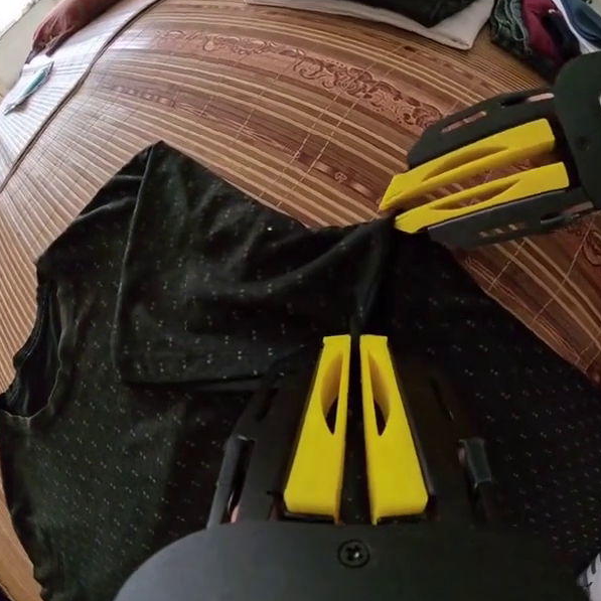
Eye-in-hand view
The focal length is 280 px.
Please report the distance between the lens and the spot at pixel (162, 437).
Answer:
21.3 cm
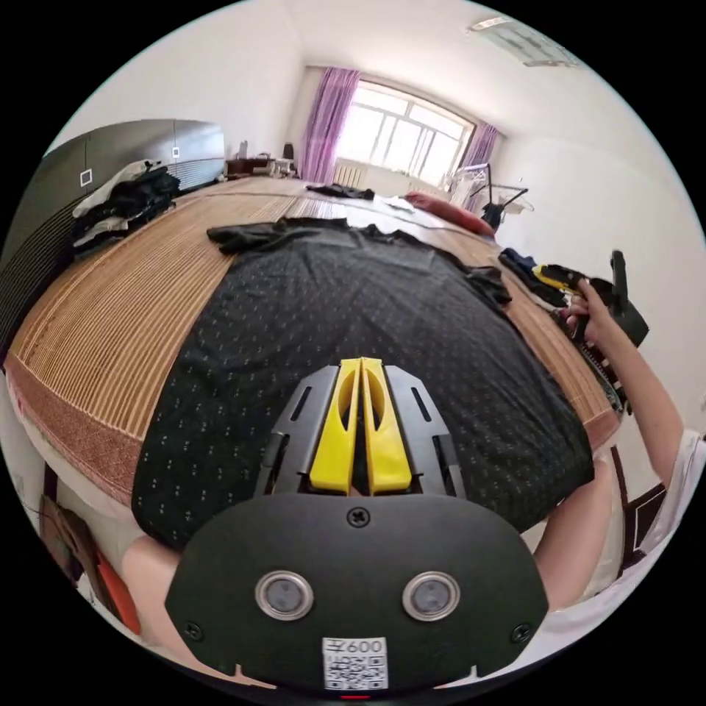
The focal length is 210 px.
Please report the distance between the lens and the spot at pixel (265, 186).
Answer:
80.1 cm
